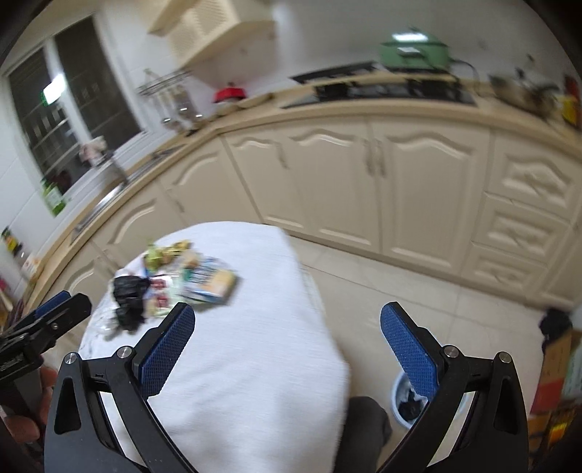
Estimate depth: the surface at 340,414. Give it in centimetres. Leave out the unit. 16.5
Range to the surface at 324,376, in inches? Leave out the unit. 7.3
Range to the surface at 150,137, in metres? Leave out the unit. 1.239
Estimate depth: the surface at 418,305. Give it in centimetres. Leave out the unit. 84.0
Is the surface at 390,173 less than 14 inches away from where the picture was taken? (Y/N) N
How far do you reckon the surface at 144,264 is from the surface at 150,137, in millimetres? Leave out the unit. 1297
